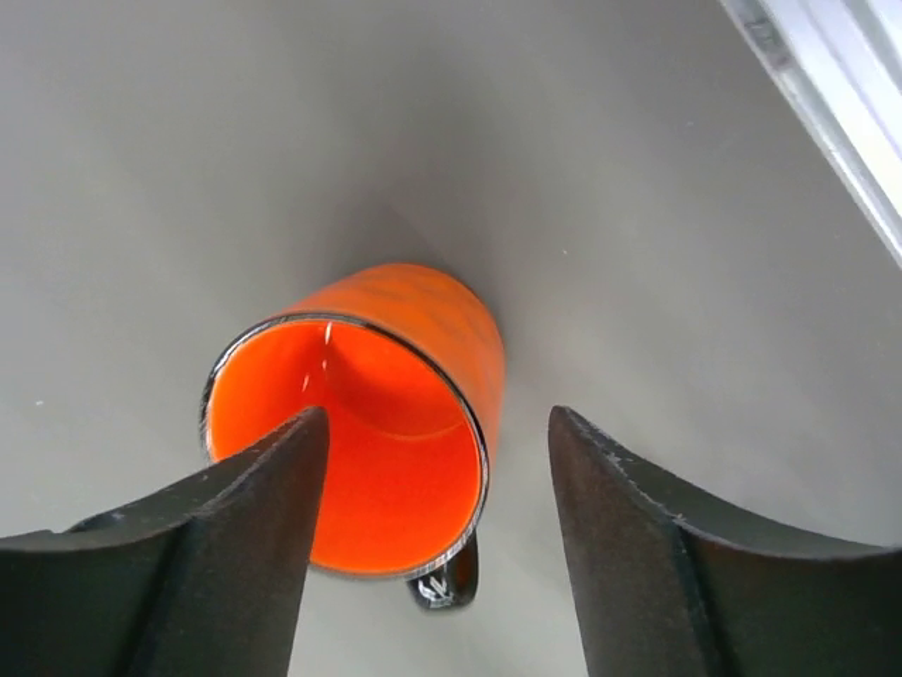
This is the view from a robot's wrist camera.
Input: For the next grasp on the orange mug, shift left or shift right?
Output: Left.
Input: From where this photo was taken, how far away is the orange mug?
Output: 9.4 in.
